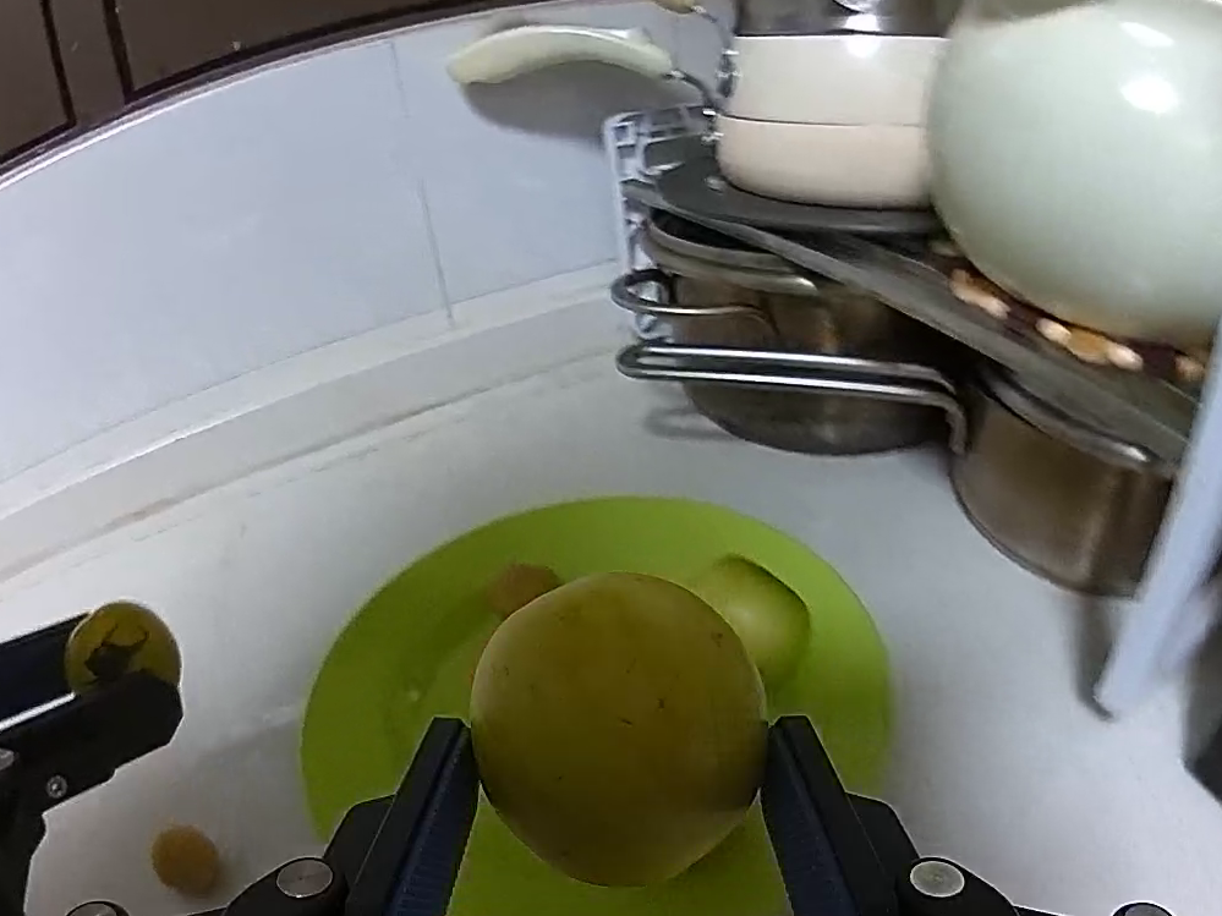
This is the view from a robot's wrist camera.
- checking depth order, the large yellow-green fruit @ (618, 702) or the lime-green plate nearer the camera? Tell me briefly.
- The large yellow-green fruit, it seems.
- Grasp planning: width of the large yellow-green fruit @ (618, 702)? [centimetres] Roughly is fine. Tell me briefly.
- Best guess: 5 centimetres.
